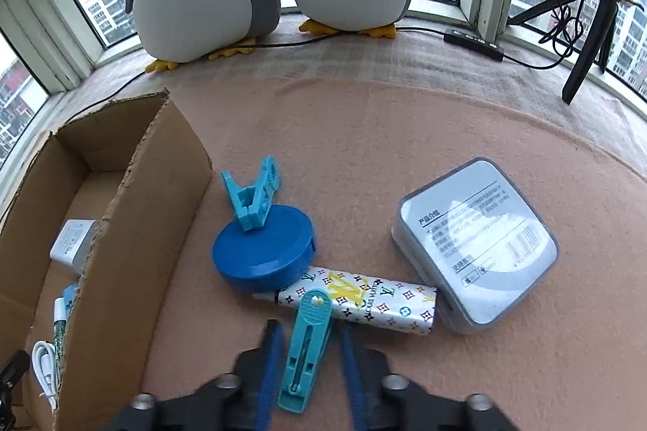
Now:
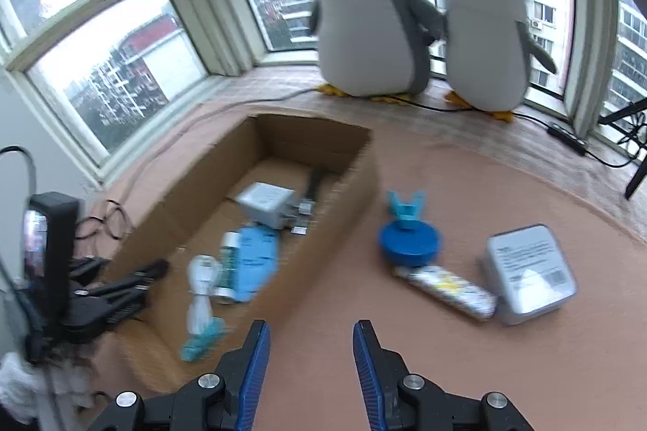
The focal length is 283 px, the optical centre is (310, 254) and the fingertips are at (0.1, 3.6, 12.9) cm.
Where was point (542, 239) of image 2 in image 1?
[488, 182]
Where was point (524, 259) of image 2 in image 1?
[468, 224]
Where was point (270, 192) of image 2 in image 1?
[72, 233]
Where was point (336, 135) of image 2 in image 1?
[132, 119]
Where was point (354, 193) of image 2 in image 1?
[154, 194]
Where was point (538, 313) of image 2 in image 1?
[512, 306]
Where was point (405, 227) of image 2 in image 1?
[248, 227]
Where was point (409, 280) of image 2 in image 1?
[280, 300]
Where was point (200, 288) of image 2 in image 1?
[47, 386]
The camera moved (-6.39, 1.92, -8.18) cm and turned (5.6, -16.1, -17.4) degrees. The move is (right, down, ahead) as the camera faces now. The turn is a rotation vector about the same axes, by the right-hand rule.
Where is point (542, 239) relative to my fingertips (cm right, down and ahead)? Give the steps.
In image 1: (488, 182)
Lens distortion: too large to triangulate
Estimated depth ≈ 17.1 cm
Right of the camera ≈ 18.7 cm
Down from the camera ≈ -1.2 cm
From the fingertips = (right, down, depth) − fingertips = (18.7, -1.2, 17.1) − (0.1, 3.6, 12.9) = (18.6, -4.8, 4.2) cm
Would closing now pinch that exact spot? no
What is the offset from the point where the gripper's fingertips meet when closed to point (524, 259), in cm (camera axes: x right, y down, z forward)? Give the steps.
In image 1: (468, 224)
Lens distortion: too large to triangulate
Estimated depth ≈ 17.0 cm
Right of the camera ≈ 16.2 cm
Down from the camera ≈ 0.3 cm
From the fingertips = (right, down, depth) − fingertips = (16.2, 0.3, 17.0) − (0.1, 3.6, 12.9) = (16.1, -3.3, 4.1) cm
Would closing now pinch that exact spot? no
